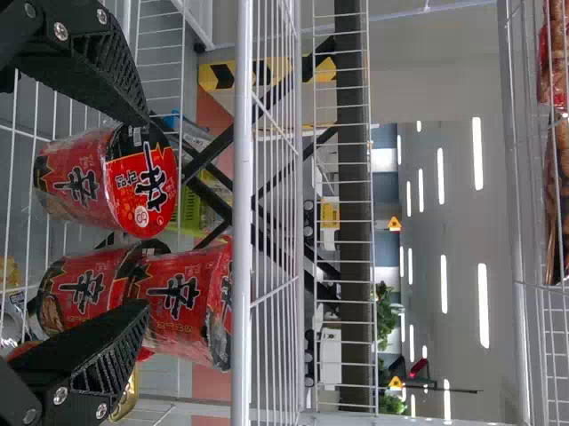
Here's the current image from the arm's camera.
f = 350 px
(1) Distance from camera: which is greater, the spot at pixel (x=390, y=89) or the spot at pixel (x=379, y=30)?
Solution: The spot at pixel (x=390, y=89) is the more distant one.
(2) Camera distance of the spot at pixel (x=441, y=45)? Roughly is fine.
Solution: Around 1.4 meters.
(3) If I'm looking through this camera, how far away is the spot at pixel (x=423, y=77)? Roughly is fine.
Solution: About 1.6 meters from the camera.
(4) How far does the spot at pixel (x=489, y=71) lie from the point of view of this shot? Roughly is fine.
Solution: About 1.5 meters from the camera.
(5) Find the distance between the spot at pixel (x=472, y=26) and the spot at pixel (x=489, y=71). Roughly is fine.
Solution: 0.2 meters
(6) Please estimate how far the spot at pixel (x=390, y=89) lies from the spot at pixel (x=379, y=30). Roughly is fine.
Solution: I get 0.3 meters.
